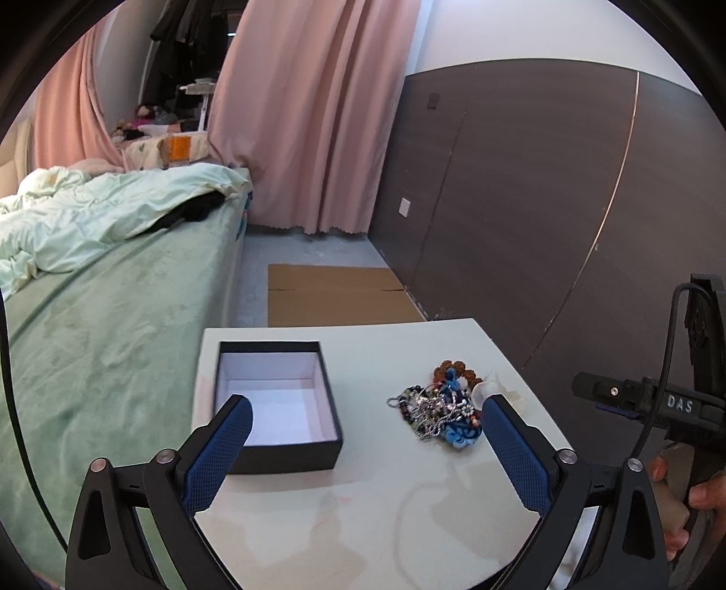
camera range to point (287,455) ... 194 millimetres
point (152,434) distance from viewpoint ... 200 millimetres
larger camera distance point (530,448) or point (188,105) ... point (188,105)
